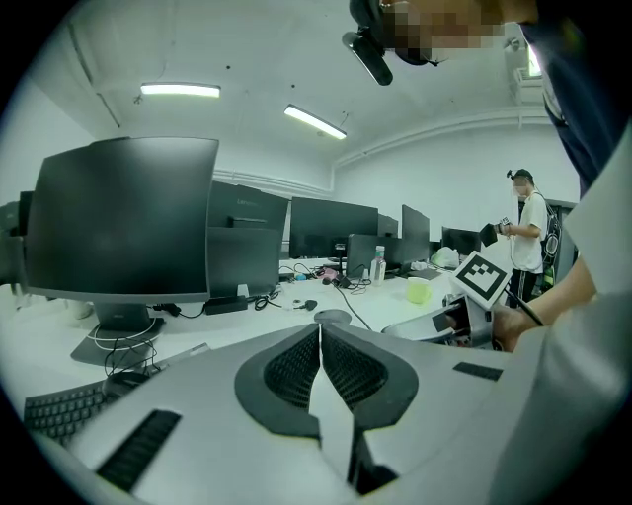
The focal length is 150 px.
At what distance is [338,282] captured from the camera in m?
0.684

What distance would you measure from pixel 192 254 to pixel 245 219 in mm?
401

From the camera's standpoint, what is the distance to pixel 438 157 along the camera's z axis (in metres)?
1.847

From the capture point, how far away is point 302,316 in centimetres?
42.5

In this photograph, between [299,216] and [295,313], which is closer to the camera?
[295,313]

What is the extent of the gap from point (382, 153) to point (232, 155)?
10.025ft

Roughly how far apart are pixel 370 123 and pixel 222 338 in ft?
12.170

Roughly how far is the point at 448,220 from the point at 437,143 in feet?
4.592

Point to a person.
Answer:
(529, 232)

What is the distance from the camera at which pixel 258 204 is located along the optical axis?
2.216ft

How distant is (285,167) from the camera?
9.732ft

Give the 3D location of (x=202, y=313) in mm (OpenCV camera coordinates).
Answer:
(-339, 181, 364)

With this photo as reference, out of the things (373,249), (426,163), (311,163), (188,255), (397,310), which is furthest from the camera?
(311,163)

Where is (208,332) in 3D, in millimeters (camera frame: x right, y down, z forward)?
(-260, 194, 288)

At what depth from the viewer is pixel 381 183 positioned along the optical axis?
2.766 m

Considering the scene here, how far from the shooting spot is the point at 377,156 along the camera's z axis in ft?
9.113

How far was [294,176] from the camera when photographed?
310.1 cm
